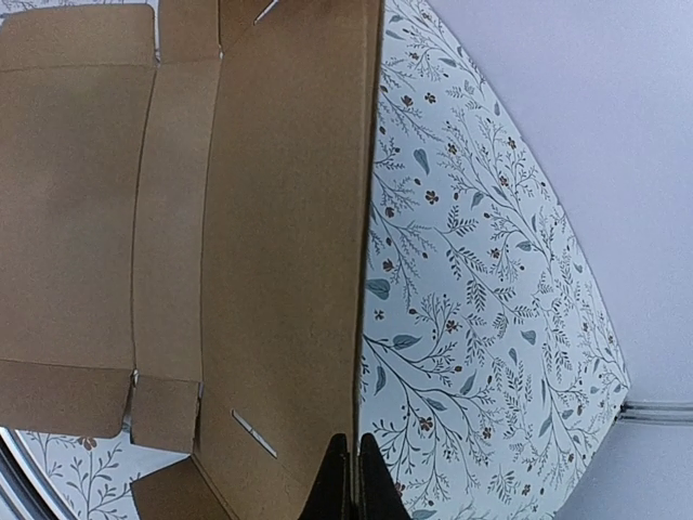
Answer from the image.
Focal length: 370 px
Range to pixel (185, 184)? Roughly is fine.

26 centimetres

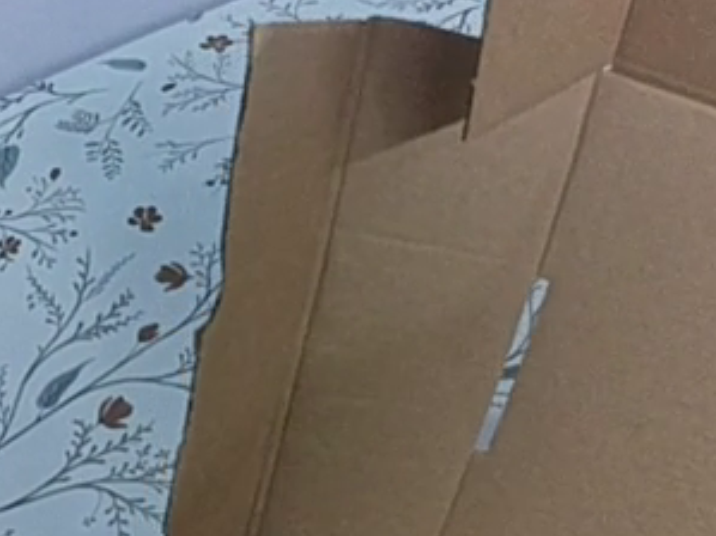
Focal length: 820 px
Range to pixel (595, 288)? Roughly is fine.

22 centimetres

